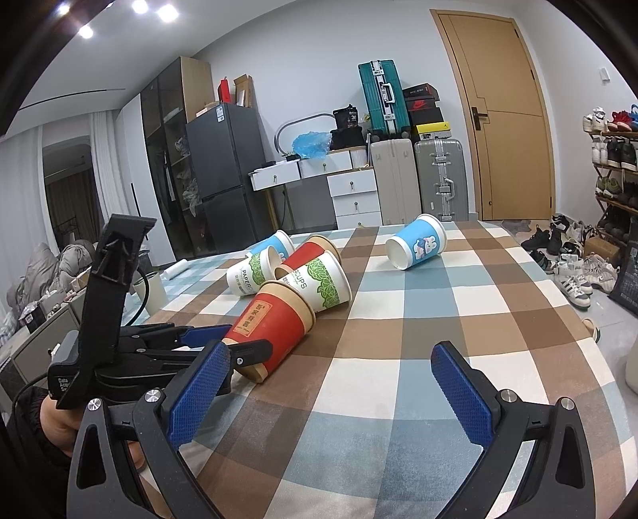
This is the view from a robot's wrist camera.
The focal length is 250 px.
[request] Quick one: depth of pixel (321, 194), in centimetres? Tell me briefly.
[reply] Roughly 207 centimeters from the viewpoint.
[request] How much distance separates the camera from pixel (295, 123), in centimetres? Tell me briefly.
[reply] Maybe 195 centimeters.
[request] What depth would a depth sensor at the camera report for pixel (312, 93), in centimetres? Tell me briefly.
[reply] Estimated at 178 centimeters.
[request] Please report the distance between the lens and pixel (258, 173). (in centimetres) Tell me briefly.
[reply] Roughly 188 centimeters from the viewpoint.
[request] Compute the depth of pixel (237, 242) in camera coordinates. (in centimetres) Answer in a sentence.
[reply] Pixel (237, 242) sits about 216 centimeters away.
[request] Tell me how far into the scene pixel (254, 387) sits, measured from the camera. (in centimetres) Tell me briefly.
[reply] Roughly 21 centimeters.
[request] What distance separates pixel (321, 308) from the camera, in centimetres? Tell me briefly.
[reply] About 30 centimeters from the camera.
